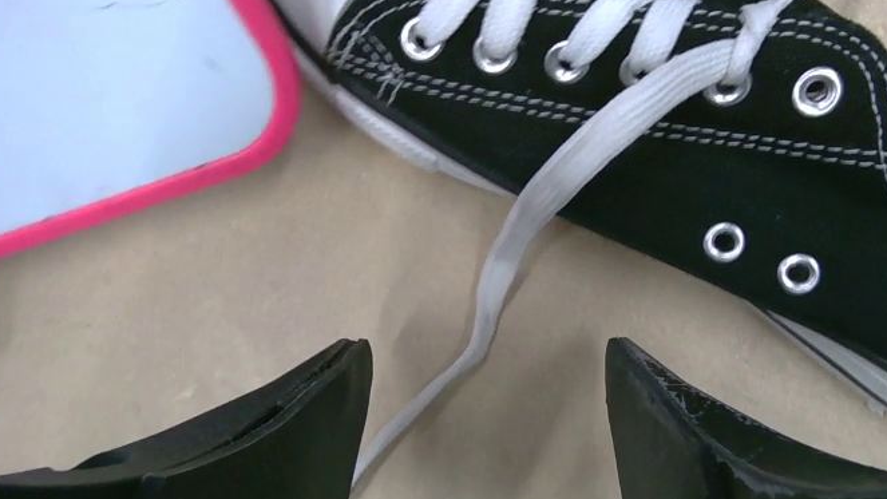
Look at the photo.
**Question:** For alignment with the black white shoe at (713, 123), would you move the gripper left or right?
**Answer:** Hmm, right.

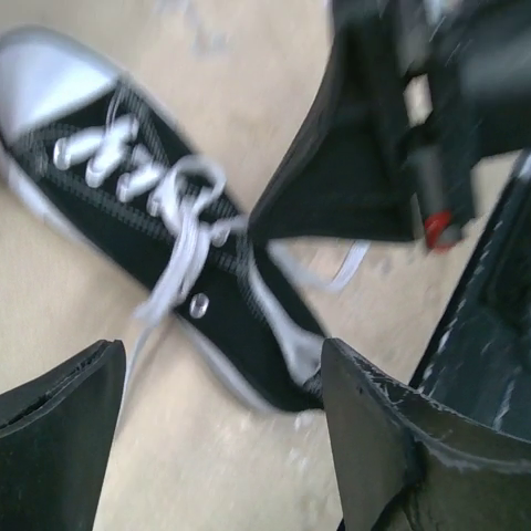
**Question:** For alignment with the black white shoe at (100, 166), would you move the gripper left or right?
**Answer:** Hmm, left.

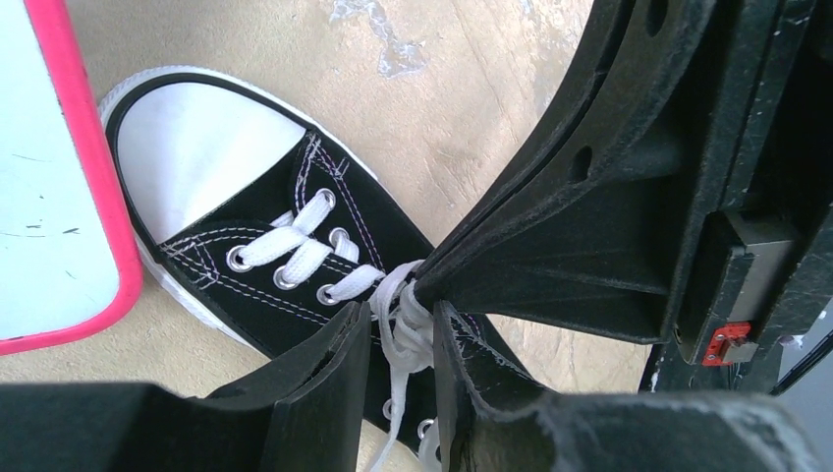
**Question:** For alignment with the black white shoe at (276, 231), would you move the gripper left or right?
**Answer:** Hmm, left.

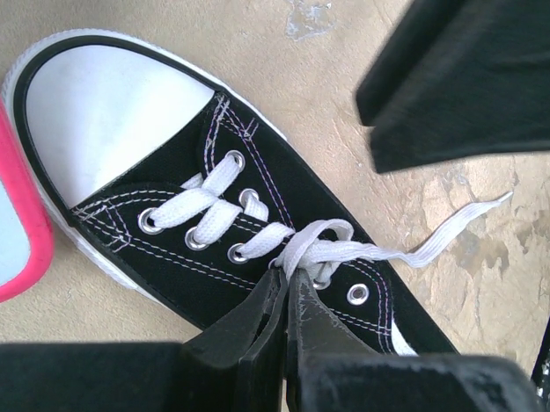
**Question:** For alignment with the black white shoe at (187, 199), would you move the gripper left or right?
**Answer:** Hmm, left.

